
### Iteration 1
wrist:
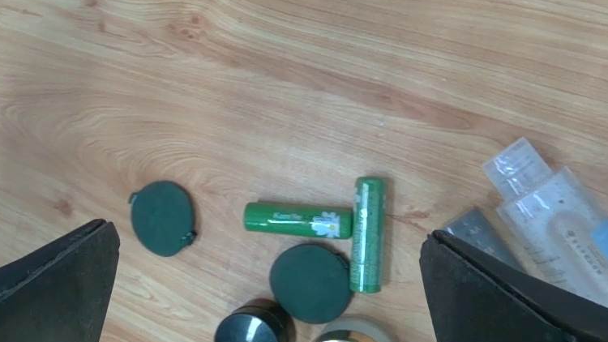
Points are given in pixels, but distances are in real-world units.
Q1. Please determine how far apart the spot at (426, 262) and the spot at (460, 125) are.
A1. 18.1 cm

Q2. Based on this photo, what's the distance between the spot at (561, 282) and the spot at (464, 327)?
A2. 17.8 cm

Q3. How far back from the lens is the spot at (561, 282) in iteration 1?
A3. 26.7 cm

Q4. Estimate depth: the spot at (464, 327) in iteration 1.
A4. 11.7 cm


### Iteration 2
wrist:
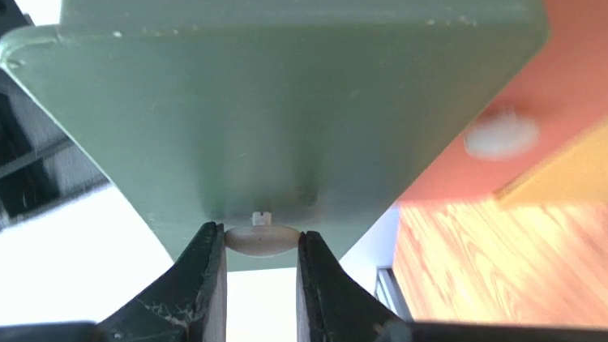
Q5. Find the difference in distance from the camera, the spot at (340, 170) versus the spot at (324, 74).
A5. 3.6 cm

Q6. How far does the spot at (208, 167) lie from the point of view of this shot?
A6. 10.1 cm

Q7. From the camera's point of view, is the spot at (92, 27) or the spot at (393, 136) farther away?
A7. the spot at (393, 136)


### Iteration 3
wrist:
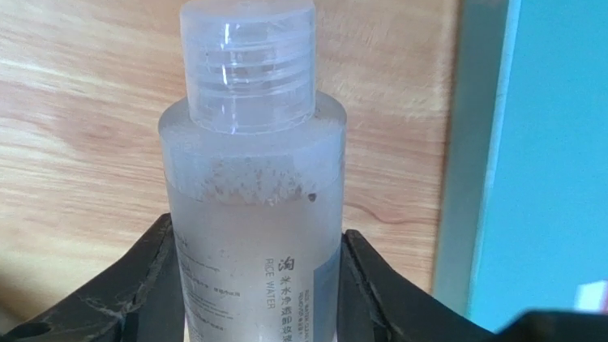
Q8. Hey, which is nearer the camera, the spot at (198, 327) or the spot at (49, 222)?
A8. the spot at (198, 327)

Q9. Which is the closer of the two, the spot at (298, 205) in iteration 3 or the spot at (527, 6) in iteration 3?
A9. the spot at (298, 205) in iteration 3

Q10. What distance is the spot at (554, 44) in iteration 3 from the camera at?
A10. 16.1 cm


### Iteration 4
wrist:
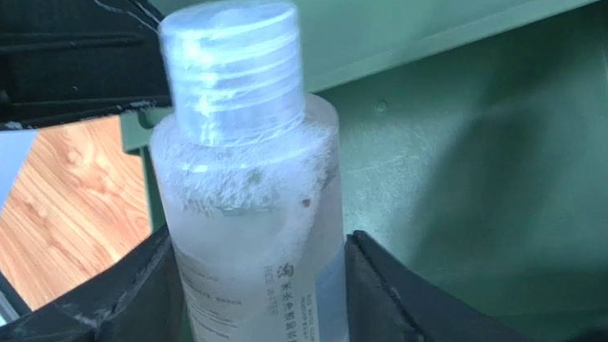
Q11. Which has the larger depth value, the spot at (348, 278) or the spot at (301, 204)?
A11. the spot at (348, 278)

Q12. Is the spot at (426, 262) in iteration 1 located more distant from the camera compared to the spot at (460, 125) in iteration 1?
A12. nope

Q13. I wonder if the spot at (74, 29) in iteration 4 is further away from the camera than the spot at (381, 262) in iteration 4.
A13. yep


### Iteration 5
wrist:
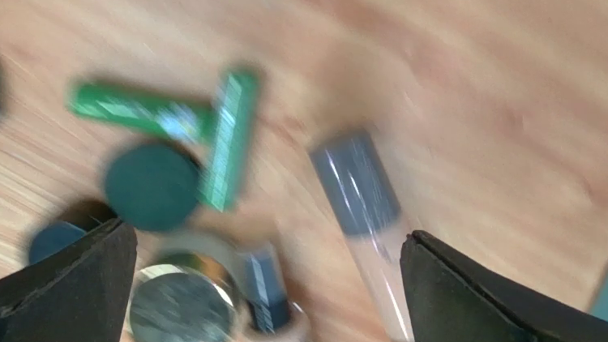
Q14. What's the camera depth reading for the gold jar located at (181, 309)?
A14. 24.1 cm

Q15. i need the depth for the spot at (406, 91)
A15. 25.4 cm

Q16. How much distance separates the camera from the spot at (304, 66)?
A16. 25.1 cm

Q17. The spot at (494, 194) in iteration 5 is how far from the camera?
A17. 27.0 cm


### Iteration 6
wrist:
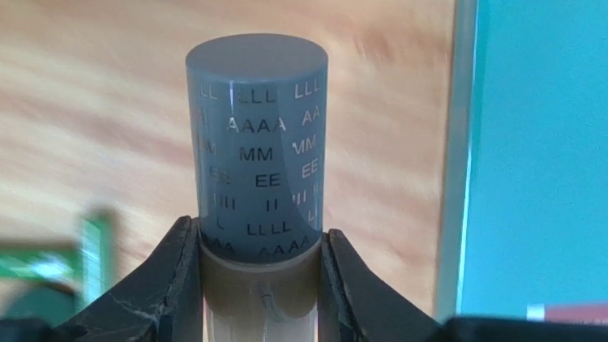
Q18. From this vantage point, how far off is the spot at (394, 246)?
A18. 32.3 cm

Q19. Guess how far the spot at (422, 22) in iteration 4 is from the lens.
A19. 16.8 cm

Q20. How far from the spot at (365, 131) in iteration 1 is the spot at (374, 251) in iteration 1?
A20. 7.3 cm

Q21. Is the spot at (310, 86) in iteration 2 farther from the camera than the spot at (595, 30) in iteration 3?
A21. nope

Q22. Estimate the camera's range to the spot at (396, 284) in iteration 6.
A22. 32.7 cm

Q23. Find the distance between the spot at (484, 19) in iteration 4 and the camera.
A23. 15.7 cm

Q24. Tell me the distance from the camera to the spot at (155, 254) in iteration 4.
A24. 11.5 cm

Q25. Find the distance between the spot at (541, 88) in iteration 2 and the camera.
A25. 14.3 cm

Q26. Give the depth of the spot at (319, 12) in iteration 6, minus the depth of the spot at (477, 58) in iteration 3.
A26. 13.2 cm

